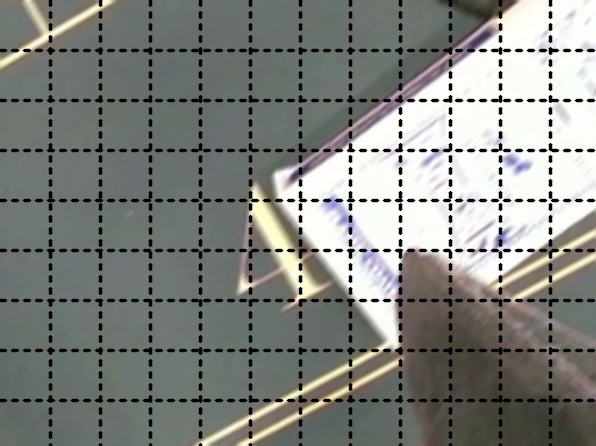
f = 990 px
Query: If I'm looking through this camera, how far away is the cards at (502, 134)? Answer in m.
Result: 0.319m
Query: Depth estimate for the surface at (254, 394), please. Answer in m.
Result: 0.357m
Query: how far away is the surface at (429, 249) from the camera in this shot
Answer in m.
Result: 0.328m
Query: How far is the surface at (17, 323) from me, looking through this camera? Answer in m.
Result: 0.339m
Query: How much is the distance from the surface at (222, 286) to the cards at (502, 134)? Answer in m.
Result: 0.106m
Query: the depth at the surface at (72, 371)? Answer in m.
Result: 0.346m
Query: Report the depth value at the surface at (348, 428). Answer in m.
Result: 0.365m
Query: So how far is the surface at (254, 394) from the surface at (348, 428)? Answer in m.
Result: 0.036m
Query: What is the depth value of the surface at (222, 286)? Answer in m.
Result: 0.344m
